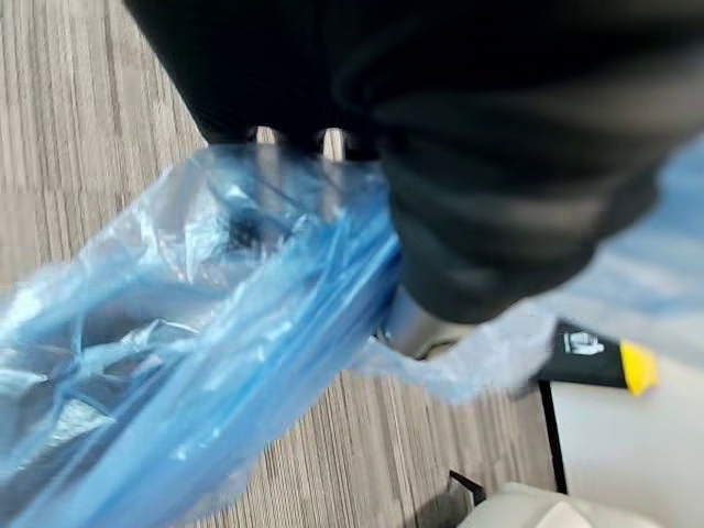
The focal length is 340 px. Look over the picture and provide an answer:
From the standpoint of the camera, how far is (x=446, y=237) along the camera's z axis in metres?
0.07

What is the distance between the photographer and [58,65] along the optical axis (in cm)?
45.9

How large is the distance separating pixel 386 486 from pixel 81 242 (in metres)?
0.76

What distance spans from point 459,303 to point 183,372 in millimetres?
105

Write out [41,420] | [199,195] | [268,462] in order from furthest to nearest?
[268,462] → [199,195] → [41,420]

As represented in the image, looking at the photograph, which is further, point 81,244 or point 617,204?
point 81,244

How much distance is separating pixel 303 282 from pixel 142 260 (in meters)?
0.04

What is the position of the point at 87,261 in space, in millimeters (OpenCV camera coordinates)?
(-77, -6, 97)

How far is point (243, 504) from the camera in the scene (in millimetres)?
578

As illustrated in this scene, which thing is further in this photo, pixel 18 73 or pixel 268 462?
pixel 268 462

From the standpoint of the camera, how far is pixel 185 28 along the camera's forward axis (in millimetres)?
61

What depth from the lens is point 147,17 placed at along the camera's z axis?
62 millimetres

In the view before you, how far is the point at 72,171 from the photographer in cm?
46.4

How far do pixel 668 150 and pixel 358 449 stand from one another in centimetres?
79.6

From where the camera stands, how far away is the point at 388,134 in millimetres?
62

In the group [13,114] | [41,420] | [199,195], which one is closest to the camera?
[41,420]

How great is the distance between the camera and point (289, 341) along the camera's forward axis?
0.09m

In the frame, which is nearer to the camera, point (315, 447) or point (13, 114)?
point (13, 114)

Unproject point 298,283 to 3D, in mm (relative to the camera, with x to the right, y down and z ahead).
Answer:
(-16, 0, 88)

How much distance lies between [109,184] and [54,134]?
0.272ft

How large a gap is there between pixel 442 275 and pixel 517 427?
4.459ft

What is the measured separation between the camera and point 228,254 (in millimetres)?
95

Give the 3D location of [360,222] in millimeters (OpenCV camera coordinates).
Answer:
(0, -17, 95)
